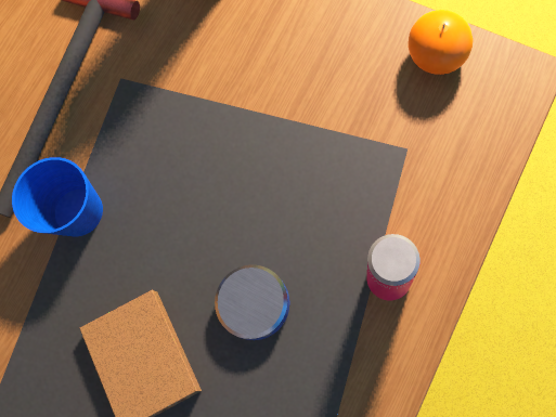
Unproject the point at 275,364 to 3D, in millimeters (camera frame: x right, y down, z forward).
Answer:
(-2, 182, 824)

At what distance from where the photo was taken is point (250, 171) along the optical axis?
0.886 meters

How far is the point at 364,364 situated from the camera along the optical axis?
81.4cm

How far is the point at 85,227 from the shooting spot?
86.0 cm

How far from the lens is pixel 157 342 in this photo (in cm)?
82.3

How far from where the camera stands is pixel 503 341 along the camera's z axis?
1.421m

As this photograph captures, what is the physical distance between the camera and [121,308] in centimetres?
83.8

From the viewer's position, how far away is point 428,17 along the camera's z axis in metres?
0.838

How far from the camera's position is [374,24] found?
3.015 feet

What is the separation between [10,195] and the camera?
0.893m
